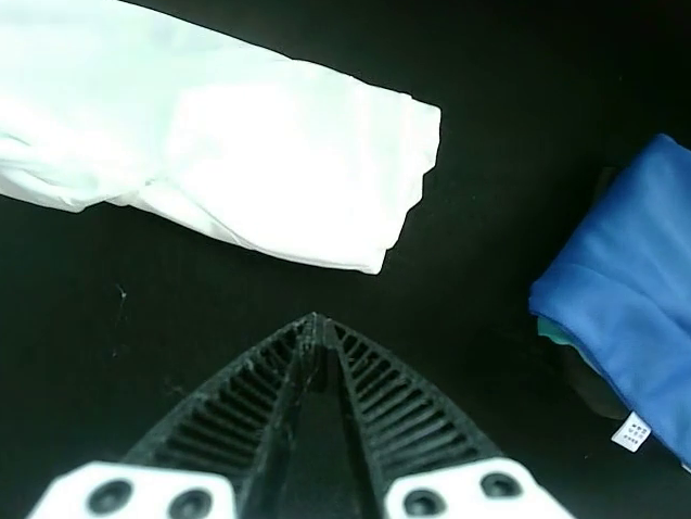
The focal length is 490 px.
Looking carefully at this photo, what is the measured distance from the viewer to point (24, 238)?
285 millimetres

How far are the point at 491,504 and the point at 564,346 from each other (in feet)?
0.882

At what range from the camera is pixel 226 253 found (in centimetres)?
30.3

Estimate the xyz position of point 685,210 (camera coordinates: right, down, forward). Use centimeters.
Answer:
(18.3, -2.7, 26.8)

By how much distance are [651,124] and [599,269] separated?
0.177m

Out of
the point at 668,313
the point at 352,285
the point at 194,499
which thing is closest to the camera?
the point at 194,499

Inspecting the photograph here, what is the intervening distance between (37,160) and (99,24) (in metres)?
0.091

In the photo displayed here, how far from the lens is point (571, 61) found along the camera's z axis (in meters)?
0.352

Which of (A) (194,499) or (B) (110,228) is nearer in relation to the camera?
(A) (194,499)

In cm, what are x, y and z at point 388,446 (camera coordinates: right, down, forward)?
(0.8, 3.3, 8.7)

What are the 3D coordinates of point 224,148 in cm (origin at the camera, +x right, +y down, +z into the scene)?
(-7.1, -6.5, 28.6)

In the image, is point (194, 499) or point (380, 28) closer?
point (194, 499)

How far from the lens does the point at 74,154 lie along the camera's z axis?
10.57 inches

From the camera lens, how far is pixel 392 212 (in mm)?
299

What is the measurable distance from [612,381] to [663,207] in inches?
3.86

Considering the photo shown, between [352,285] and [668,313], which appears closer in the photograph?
[668,313]

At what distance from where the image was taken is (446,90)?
33.4cm

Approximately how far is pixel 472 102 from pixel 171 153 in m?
0.200

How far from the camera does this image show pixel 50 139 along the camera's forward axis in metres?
0.267

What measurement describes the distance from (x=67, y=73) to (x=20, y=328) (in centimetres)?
14.8

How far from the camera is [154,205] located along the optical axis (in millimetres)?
277

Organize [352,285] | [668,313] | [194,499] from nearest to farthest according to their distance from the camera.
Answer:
[194,499]
[668,313]
[352,285]

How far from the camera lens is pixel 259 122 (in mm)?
293
